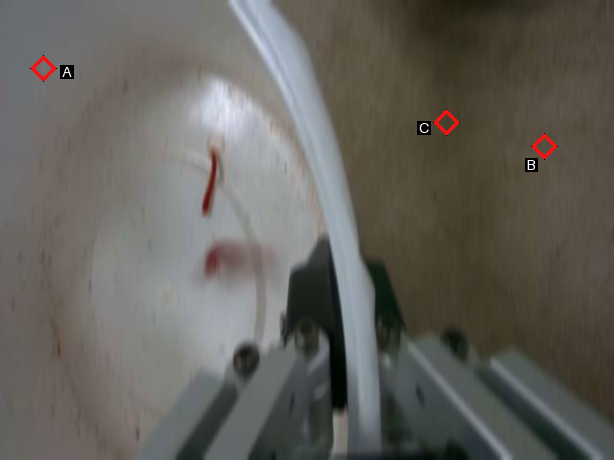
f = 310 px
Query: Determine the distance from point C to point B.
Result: about 18 centimetres
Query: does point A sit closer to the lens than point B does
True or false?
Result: true
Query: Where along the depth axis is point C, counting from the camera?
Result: about 68 centimetres
